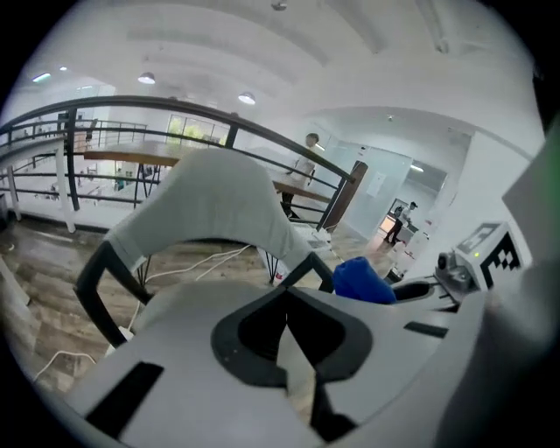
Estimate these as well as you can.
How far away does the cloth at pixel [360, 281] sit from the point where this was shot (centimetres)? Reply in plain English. Looking through the camera, the cloth at pixel [360, 281] is about 12.9 centimetres away.
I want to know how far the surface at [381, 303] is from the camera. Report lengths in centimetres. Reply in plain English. In this image, the depth of the surface at [381, 303] is roughly 11.8 centimetres.
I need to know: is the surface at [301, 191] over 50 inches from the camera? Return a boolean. False
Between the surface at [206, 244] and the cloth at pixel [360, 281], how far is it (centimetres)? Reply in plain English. Between the cloth at pixel [360, 281] and the surface at [206, 244], the distance is 117.3 centimetres.
